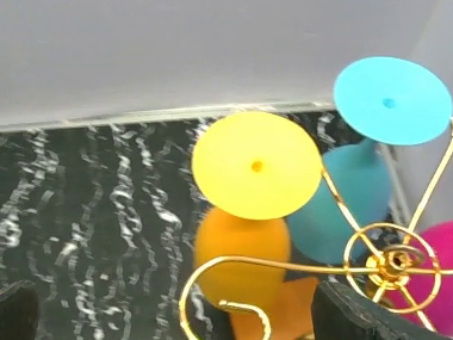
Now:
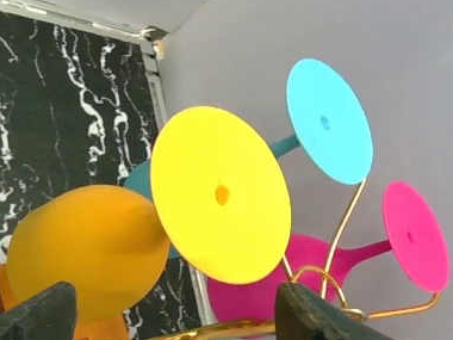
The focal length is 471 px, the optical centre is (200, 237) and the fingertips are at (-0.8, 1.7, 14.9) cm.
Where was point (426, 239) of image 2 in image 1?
out of view
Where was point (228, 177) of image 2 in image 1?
[260, 154]
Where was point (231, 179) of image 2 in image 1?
[264, 155]
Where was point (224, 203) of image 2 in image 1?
[260, 170]
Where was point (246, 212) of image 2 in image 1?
[278, 175]
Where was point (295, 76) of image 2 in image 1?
[343, 79]
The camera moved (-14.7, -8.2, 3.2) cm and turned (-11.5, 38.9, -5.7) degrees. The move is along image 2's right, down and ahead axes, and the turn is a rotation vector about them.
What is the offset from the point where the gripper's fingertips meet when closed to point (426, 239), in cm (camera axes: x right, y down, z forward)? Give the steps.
In image 1: out of view, so can't triangulate
Depth ~ 30.8 cm
Right of the camera = (x - centre x) * depth / focal length = (426 - 200) * 30.8 / 471 = 14.8 cm
Down from the camera = (y - centre y) * depth / focal length = (239 - 237) * 30.8 / 471 = 0.1 cm
From the fingertips = (right, down, depth) - fingertips = (14.8, 0.1, 30.8) - (-0.8, 1.7, 14.9) = (15.6, -1.6, 15.9) cm
Between the fingers? no
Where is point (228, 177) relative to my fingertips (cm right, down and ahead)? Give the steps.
In image 1: (260, 154)
Lens distortion: small
With the camera's turn undone = (260, 154) rotated by (11.5, -38.9, 5.7) degrees = (-82, 14)
Shift in x = -82 - 228 = -310 px
Pixels from centre = -82 - 200 = -282 px
Depth = (focal length * move right - pixels from centre * move ahead) / shift = (471 * (-14.7) - (-282) * 3.2) / (-310) = (-6923.7 - (-902.4)) / (-310) = -6021.3 / (-310) = 19.4 cm
Right of the camera = (x - centre x) * depth / focal length = (228 - 200) * 19.4 / 471 = 1.2 cm
Down from the camera = (y - centre y) * depth / focal length = (177 - 237) * 19.4 / 471 = -2.5 cm
From the fingertips = (right, down, depth) - fingertips = (1.2, -2.5, 19.4) - (-0.8, 1.7, 14.9) = (2.0, -4.2, 4.5) cm
Between the fingers? no
